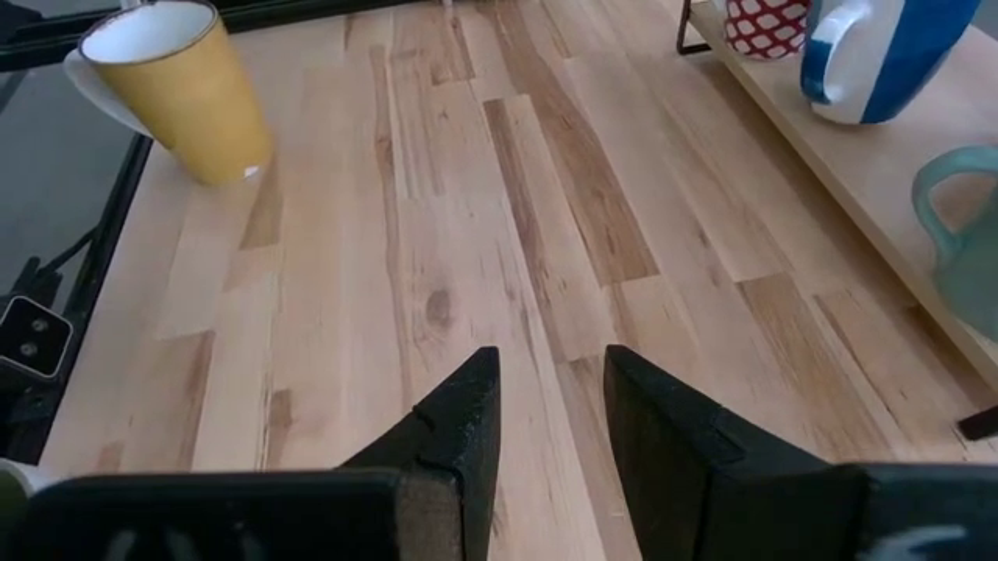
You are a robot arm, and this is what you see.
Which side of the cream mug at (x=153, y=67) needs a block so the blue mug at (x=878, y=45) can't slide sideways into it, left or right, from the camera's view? Right
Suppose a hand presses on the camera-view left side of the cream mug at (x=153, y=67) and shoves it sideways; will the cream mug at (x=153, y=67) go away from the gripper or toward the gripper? Toward the gripper
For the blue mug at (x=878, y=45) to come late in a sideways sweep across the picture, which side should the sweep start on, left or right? Left
